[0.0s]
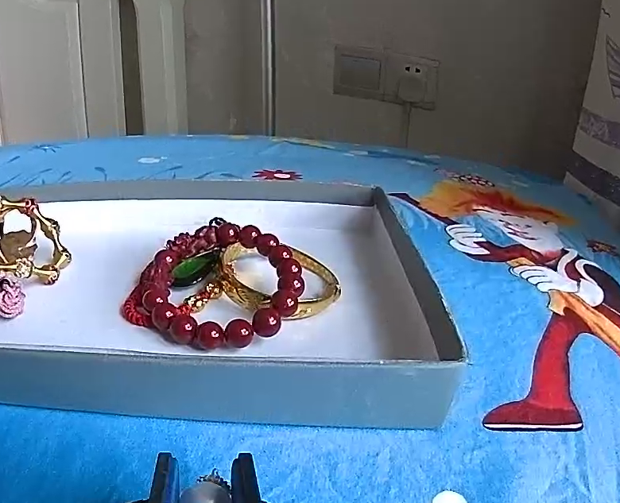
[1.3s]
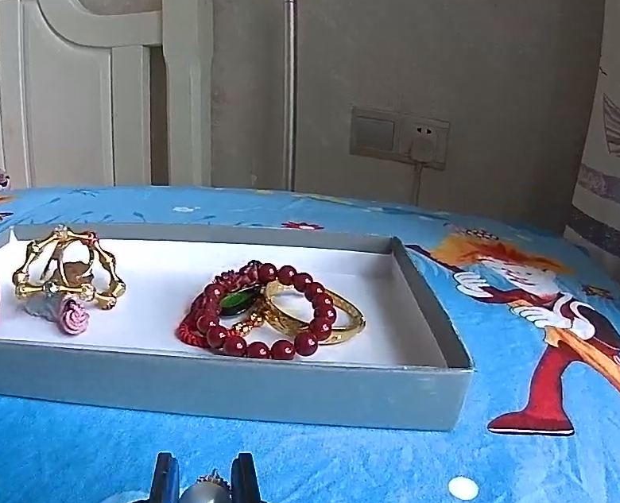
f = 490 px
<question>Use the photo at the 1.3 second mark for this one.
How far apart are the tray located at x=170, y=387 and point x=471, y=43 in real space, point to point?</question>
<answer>83.1 cm</answer>
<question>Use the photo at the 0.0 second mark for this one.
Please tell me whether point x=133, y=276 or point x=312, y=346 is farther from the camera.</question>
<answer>point x=133, y=276</answer>
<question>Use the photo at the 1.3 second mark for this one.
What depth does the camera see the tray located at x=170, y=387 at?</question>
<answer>18.8 cm</answer>
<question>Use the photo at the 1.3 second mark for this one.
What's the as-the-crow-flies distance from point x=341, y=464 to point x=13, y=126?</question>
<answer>111.6 cm</answer>
